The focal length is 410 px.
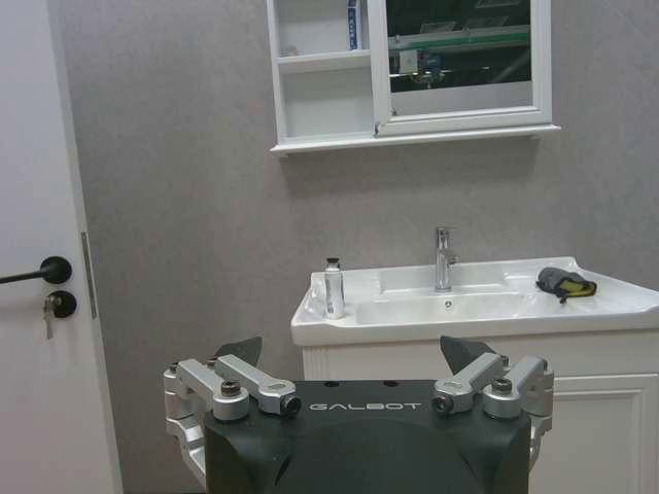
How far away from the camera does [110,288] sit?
1314mm

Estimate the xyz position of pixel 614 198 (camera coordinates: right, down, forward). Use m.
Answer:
(0.849, -0.163, 1.208)

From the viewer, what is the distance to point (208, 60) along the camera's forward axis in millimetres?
1218

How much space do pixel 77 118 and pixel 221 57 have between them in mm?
483

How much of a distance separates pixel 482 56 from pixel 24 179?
111.5 centimetres

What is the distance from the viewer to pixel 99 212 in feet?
4.221

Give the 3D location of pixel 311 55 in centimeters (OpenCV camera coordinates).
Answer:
(-5.9, -58.5, 119.7)

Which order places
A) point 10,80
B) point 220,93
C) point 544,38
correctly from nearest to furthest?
1. point 10,80
2. point 544,38
3. point 220,93

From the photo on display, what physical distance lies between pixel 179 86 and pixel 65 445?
99.1 centimetres

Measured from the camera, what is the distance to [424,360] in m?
0.819

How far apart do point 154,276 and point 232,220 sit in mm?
314

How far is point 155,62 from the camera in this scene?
1.226 m

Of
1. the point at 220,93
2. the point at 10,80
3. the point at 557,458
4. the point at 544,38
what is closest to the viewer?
the point at 10,80

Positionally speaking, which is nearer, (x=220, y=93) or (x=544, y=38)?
(x=544, y=38)

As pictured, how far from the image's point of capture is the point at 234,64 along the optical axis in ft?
3.988

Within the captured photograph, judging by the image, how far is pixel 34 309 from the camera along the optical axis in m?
0.759

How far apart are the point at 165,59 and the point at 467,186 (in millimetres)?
997

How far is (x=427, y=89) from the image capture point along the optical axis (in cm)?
111.6

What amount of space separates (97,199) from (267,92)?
638 millimetres

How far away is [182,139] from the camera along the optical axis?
1.249 metres

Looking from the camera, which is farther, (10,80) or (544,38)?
(544,38)

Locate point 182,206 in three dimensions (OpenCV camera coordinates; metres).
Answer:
(-0.467, -0.144, 1.273)

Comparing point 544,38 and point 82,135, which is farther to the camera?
point 82,135
